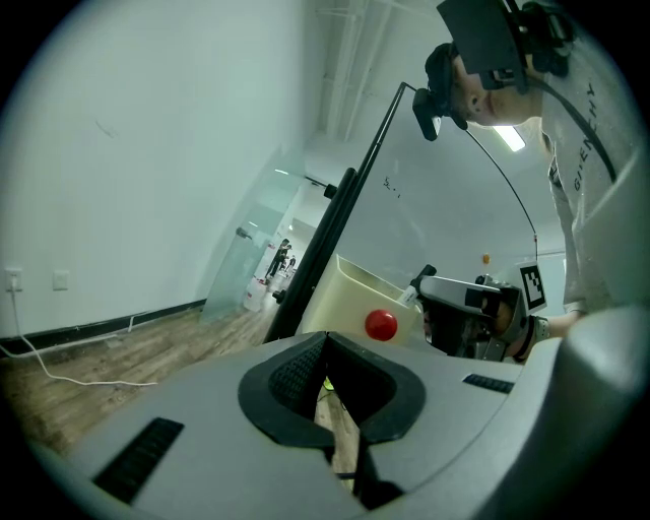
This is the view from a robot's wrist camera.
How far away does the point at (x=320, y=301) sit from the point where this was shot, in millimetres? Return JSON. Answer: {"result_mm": 165}
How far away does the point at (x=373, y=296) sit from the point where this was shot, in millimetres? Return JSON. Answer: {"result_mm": 152}
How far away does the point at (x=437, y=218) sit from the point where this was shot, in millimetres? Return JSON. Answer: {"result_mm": 306}
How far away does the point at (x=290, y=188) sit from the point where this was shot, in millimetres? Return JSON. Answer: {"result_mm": 2392}
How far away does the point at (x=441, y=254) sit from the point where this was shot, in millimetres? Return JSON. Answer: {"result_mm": 301}
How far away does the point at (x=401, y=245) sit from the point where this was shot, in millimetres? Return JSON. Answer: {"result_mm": 283}
